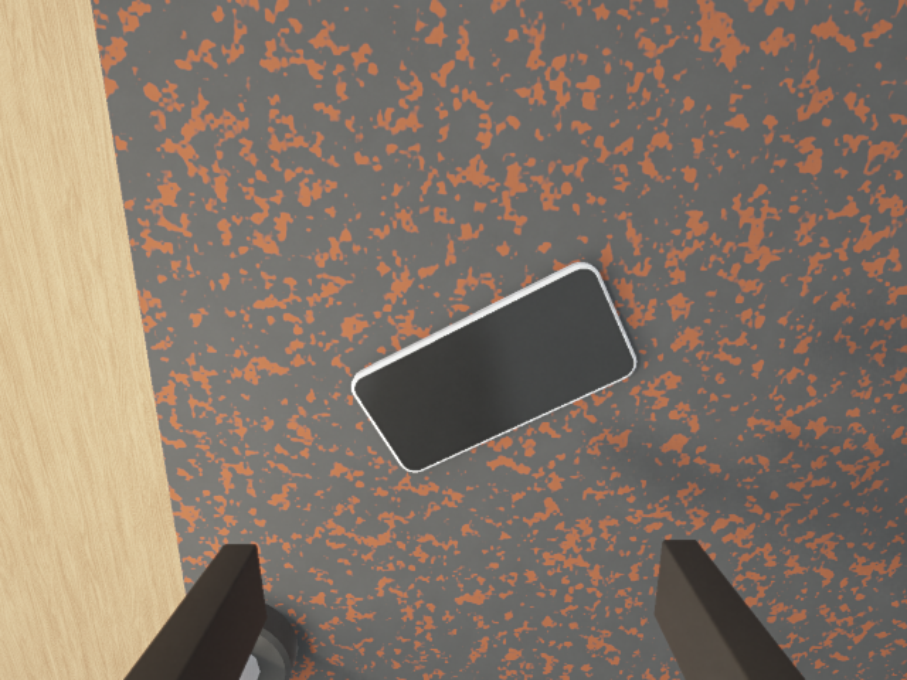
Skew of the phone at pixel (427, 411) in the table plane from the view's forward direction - 62 deg
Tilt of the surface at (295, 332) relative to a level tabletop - 0 deg
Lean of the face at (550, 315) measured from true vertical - 90 deg
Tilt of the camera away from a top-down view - 20 deg
